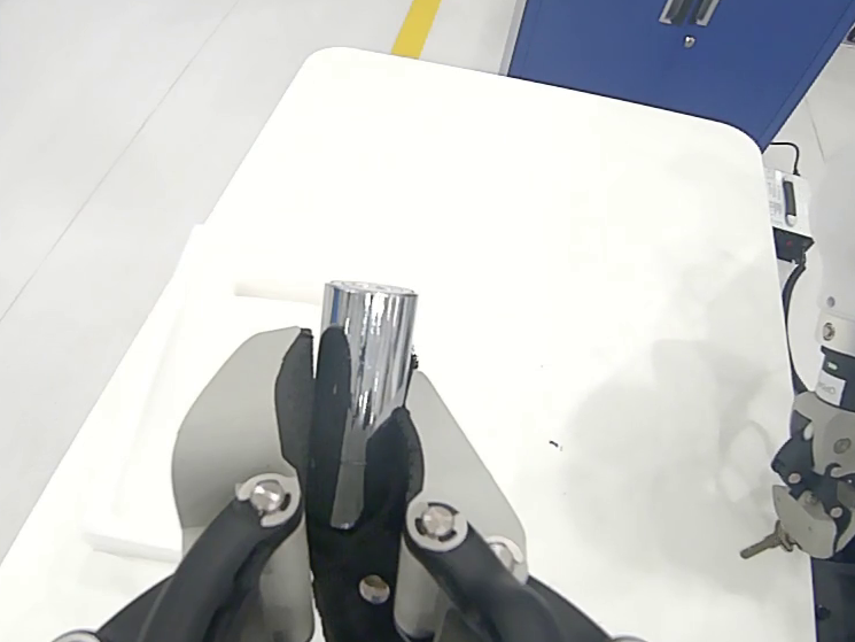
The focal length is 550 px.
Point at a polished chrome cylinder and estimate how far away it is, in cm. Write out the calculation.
Location: (373, 316)
Edges: (349, 525), (371, 283)
Size in the image = sqrt((371 - 349)**2 + (525 - 283)**2) = 243 px
True size ~ 5.2 cm
Distance = focal length * true size / size in the image = 550 * 5.2 / 243 = 11.8 cm
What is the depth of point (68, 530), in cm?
41.2
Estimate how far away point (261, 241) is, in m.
0.528
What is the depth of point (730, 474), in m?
0.453
